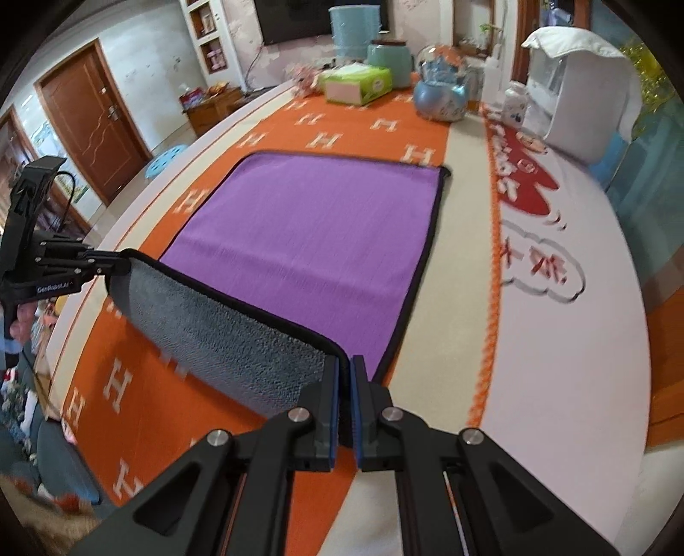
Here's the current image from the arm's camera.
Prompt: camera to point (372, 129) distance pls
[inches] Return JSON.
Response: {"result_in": 14.4}

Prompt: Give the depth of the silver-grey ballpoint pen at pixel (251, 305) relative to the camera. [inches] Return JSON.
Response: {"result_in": null}

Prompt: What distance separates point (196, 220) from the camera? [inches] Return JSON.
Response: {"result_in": 11.4}

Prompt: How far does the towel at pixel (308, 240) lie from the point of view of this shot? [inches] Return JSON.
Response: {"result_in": 9.8}

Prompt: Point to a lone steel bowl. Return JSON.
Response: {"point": null}

